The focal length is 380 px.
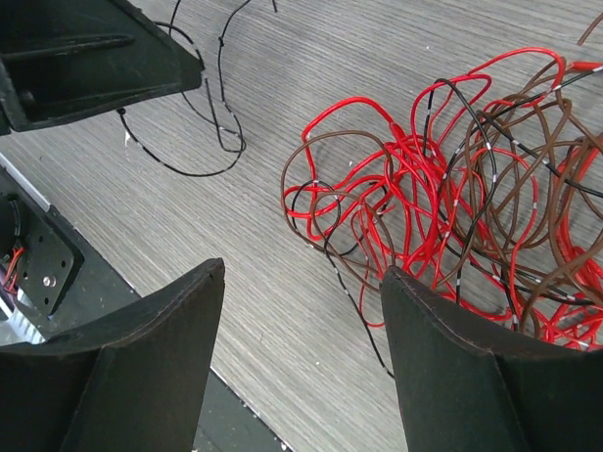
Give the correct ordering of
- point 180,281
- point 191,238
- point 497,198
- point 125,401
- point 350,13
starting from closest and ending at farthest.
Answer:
point 125,401 < point 180,281 < point 497,198 < point 350,13 < point 191,238

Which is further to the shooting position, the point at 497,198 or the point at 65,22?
the point at 497,198

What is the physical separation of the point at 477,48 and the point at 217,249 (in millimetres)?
203

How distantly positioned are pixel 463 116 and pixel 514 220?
6.2 centimetres

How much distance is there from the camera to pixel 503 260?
0.182m

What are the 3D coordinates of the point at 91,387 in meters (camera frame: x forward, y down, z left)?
(0.061, 0.026, 0.033)

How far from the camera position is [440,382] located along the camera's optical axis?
84 millimetres

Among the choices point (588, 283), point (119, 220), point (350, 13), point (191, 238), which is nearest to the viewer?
point (588, 283)

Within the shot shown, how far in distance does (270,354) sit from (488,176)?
17.0 centimetres

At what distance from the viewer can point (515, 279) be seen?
0.626 ft

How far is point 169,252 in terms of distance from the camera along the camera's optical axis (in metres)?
0.292

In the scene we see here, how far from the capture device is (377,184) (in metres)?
0.209

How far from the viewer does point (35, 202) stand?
0.369m

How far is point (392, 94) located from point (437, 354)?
0.174 meters

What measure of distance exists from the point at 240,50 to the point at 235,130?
5.8 cm

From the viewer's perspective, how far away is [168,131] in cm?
29.7

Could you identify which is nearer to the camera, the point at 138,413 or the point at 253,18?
the point at 138,413

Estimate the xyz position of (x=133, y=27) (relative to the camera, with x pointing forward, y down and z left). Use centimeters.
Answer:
(15.0, -7.8, 6.6)

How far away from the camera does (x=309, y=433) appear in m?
0.236

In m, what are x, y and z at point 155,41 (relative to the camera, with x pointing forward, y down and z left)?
(0.158, -0.076, 0.060)

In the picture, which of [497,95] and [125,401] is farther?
[497,95]

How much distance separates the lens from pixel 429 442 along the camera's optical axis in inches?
3.59

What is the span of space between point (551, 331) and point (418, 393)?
0.113 m
